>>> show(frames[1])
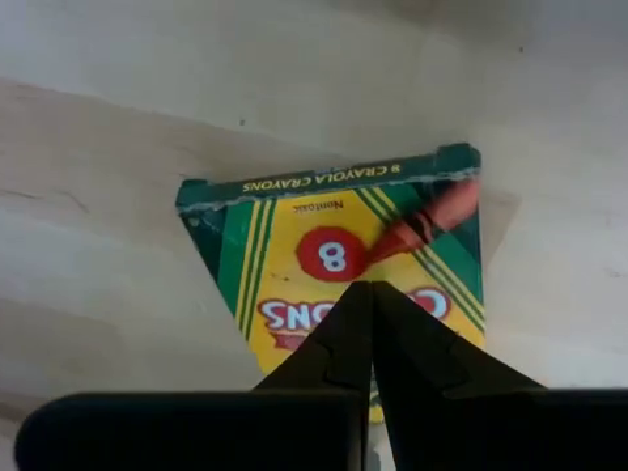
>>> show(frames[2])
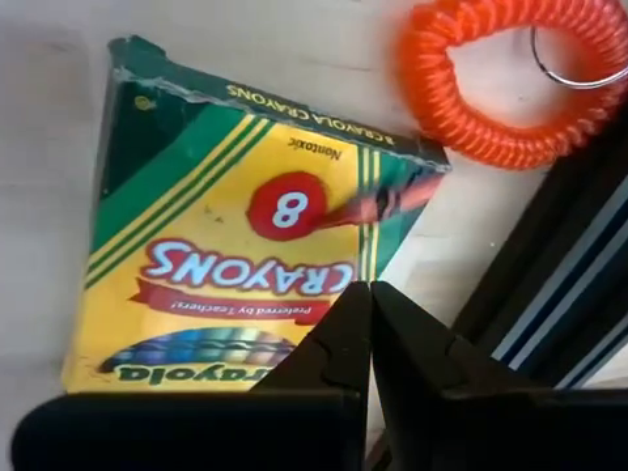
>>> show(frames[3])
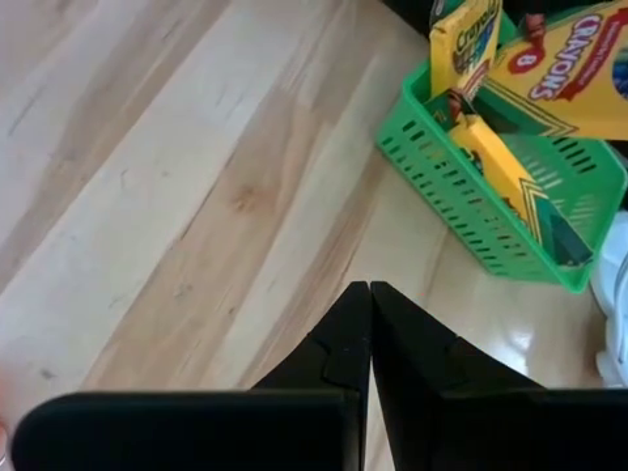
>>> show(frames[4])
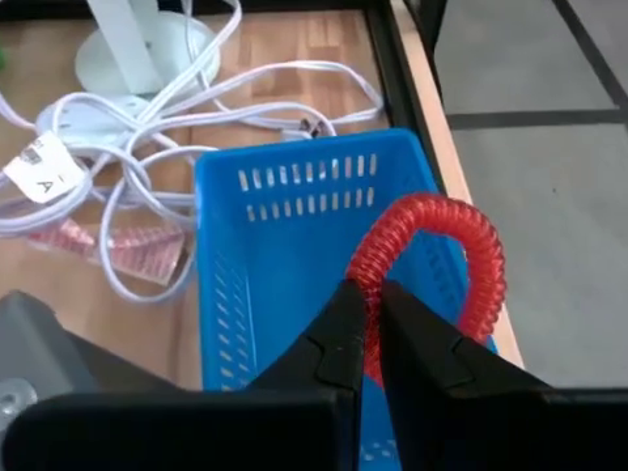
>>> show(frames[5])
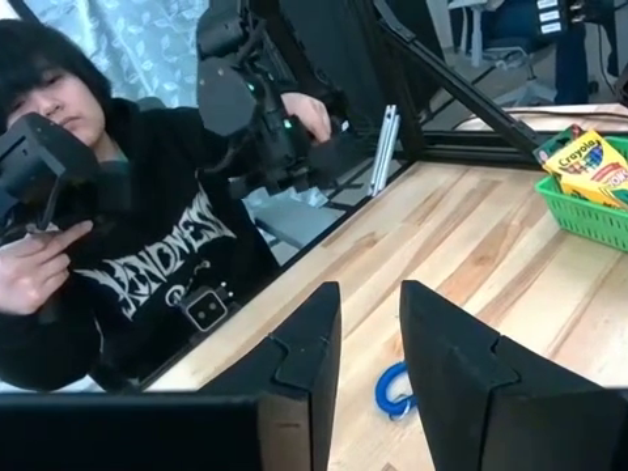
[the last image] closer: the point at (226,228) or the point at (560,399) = point at (560,399)
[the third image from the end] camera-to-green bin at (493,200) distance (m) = 0.223
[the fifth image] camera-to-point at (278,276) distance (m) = 0.630
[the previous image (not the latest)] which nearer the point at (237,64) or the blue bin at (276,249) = blue bin at (276,249)
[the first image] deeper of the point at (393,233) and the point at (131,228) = point at (131,228)
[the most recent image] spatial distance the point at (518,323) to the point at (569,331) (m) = 0.042
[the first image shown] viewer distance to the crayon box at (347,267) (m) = 0.110
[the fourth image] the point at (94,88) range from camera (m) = 0.306
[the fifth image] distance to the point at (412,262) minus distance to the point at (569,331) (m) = 0.168
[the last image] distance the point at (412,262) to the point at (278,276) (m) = 0.208
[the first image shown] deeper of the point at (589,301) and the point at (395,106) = point at (589,301)
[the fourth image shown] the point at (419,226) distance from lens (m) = 0.114
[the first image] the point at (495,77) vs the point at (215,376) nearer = point at (495,77)
